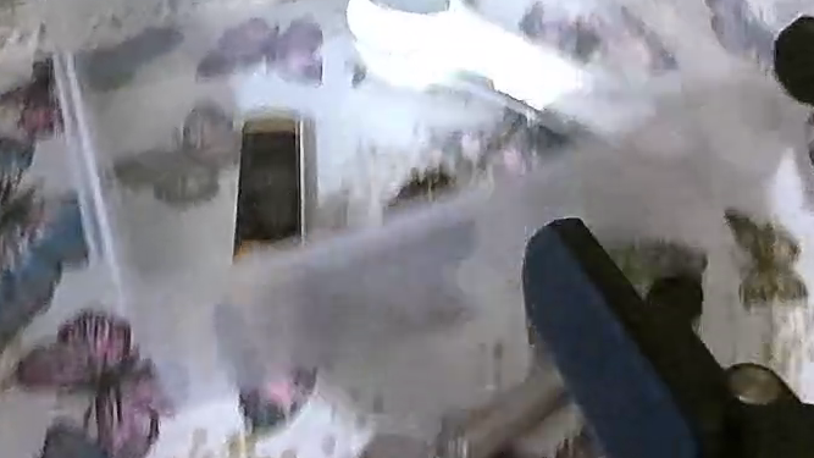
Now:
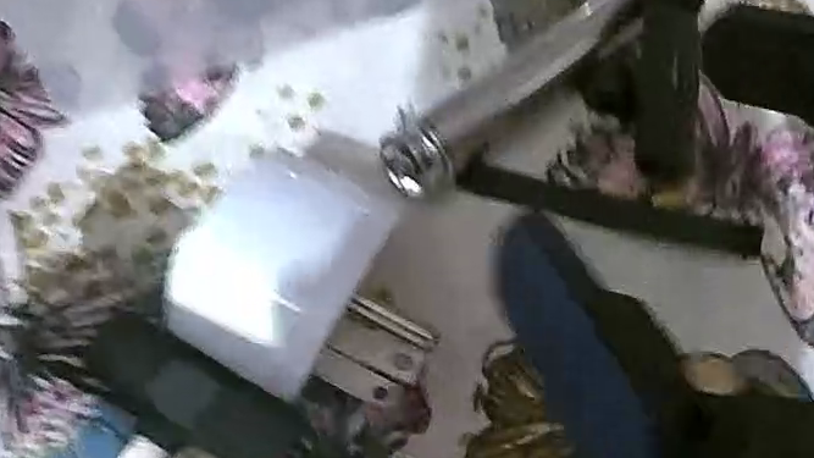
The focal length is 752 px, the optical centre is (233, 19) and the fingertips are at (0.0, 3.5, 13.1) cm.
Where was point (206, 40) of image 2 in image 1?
[292, 345]
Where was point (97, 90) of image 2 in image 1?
[202, 385]
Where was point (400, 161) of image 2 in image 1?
[440, 457]
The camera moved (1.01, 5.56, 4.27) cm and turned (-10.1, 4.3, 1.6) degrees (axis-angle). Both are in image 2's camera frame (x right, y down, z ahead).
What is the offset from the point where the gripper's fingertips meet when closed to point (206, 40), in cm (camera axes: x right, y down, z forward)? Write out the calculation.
Match in image 1: (292, 345)
Lens distortion: too large to triangulate
Estimated depth ≈ 16.9 cm
Right of the camera = (x − centre x) × depth ÷ focal length = (206 − 233) × 16.9 ÷ 752 = -0.6 cm
Down from the camera = (y − centre y) × depth ÷ focal length = (40 − 19) × 16.9 ÷ 752 = 0.5 cm
Offset = (right, down, depth) − fingertips = (-0.6, 0.5, 16.9) − (0.0, 3.5, 13.1) = (-0.6, -3.0, 3.8) cm
Between the fingers? no
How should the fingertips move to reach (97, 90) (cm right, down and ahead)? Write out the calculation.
Match in image 1: (202, 385)
Lens distortion: too large to triangulate
Estimated depth ≈ 16.8 cm
Right of the camera = (x − centre x) × depth ÷ focal length = (97 − 233) × 16.8 ÷ 752 = -3.0 cm
Down from the camera = (y − centre y) × depth ÷ focal length = (90 − 19) × 16.8 ÷ 752 = 1.6 cm
Offset = (right, down, depth) − fingertips = (-3.0, 1.6, 16.8) − (0.0, 3.5, 13.1) = (-3.0, -1.9, 3.7) cm
Between the fingers? no
